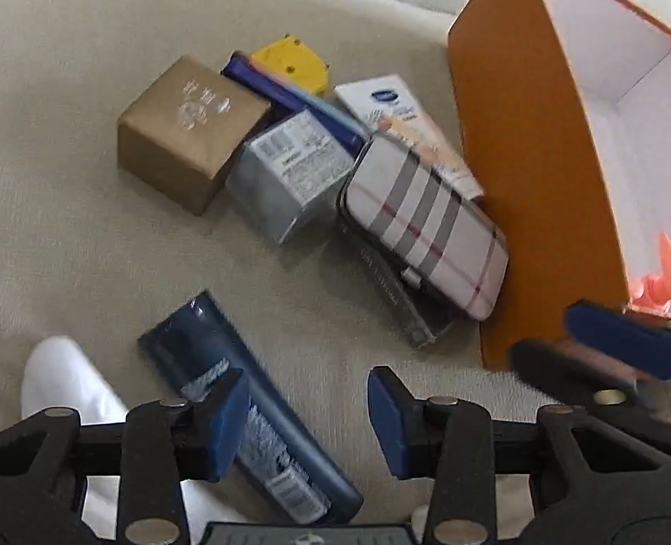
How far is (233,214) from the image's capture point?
28.5 cm

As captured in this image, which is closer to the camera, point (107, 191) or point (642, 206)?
point (107, 191)

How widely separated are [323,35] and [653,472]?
376 mm

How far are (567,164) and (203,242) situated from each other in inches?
8.03

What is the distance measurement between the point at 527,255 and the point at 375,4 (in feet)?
0.894

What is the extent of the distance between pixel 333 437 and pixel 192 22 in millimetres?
291

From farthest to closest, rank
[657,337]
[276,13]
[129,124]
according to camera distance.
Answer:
[276,13], [129,124], [657,337]

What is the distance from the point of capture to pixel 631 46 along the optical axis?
0.397 m

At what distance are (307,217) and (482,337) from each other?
128mm

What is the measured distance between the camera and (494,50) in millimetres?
348

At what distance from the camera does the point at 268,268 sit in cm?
27.9

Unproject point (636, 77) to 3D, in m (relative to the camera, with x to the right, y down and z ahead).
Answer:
(0.304, -0.192, 0.436)

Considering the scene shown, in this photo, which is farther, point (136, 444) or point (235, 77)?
point (235, 77)

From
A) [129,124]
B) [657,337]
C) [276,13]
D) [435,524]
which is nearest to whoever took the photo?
[435,524]

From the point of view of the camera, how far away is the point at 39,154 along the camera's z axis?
0.257 m

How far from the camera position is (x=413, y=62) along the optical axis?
15.52 inches

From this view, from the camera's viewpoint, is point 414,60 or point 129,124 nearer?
point 129,124

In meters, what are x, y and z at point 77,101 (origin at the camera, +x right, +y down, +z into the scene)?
(-0.157, -0.103, 0.278)

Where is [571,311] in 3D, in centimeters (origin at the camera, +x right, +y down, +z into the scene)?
(11.5, 2.0, 23.6)

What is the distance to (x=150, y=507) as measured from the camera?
0.066 metres

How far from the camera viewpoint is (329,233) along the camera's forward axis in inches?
11.83

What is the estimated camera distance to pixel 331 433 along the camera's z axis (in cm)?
25.8

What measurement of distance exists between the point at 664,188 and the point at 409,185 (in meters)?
0.306
